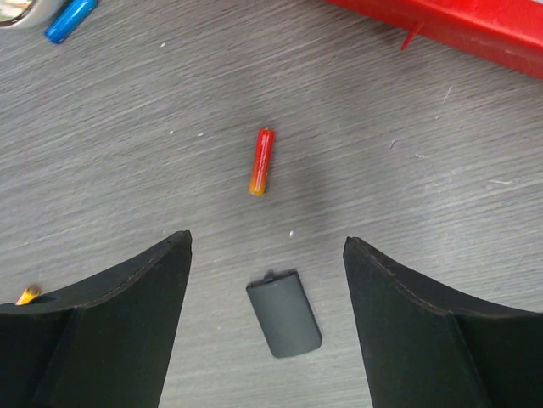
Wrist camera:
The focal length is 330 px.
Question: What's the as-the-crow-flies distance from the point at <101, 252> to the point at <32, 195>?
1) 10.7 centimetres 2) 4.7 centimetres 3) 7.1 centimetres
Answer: 3) 7.1 centimetres

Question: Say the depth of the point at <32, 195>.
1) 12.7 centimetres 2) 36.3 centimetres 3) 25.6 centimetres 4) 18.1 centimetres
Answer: 3) 25.6 centimetres

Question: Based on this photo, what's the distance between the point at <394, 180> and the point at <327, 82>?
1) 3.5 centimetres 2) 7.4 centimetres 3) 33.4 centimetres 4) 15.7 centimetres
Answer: 2) 7.4 centimetres

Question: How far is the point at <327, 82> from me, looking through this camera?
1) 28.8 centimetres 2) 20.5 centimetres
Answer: 2) 20.5 centimetres

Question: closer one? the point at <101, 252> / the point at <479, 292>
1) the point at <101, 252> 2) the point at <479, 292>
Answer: 2) the point at <479, 292>

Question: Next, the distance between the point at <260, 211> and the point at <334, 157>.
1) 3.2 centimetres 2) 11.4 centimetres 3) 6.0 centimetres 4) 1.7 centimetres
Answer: 3) 6.0 centimetres

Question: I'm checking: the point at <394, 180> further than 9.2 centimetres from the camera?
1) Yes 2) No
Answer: 1) Yes

